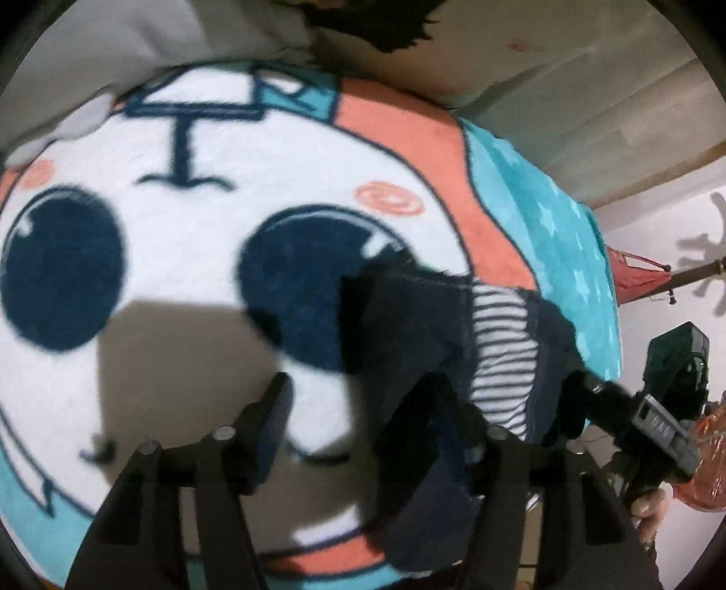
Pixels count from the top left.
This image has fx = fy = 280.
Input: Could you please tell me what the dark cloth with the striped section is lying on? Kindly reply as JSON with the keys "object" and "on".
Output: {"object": "dark cloth with striped section", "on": "cartoon-face blanket"}
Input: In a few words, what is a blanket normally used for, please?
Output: Keeping warm in bed
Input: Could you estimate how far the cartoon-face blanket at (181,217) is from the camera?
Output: The camera is separated from the cartoon-face blanket at (181,217) by 10.8 centimeters.
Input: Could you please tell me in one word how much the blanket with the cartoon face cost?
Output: Unknown
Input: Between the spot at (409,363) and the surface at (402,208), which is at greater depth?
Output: For the spot at (409,363) versus the surface at (402,208), the deeper object is the surface at (402,208).
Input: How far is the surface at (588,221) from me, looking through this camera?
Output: The surface at (588,221) appears at a camera distance of 44.8 centimeters.
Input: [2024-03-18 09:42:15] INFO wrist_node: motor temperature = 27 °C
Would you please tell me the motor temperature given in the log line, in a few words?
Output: 27 °C
